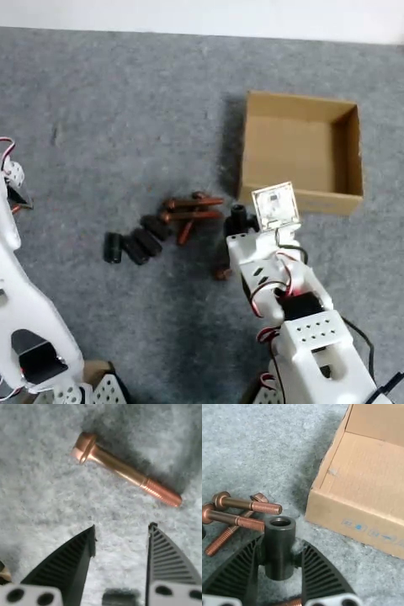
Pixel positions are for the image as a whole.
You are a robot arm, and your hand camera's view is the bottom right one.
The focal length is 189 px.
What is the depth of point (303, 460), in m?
0.231
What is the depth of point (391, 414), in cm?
21.6
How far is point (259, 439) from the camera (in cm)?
25.1
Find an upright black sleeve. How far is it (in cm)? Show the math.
Location: (279, 530)
Endpoints: (278, 580), (280, 517)
Size in the image = sqrt((280 - 278)^2 + (580 - 517)^2) = 63 px
True size: about 4.0 cm
Distance from the camera = focal length * true size / size in the image = 189 * 4.0 / 63 = 12.0 cm
